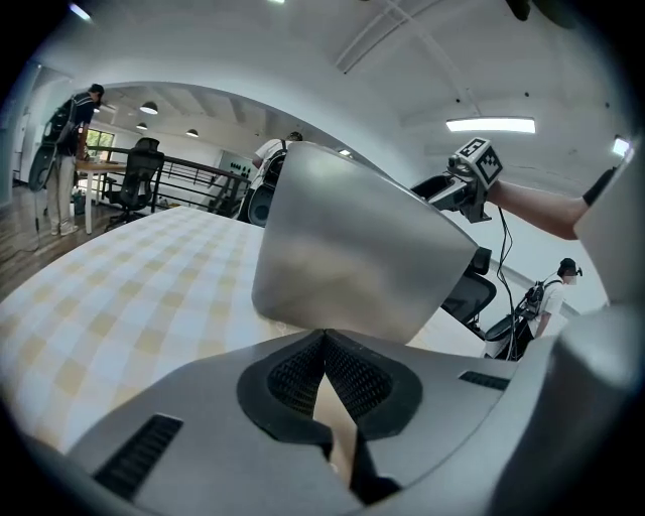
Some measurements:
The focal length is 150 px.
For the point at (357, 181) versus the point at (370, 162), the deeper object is the point at (370, 162).
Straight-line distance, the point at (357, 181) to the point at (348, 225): 46 millimetres.
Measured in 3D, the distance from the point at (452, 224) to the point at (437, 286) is 106 millimetres.
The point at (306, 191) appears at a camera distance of 147 millimetres.
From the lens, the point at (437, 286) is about 220 millimetres away.
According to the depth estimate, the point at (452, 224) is 176 millimetres from the camera.
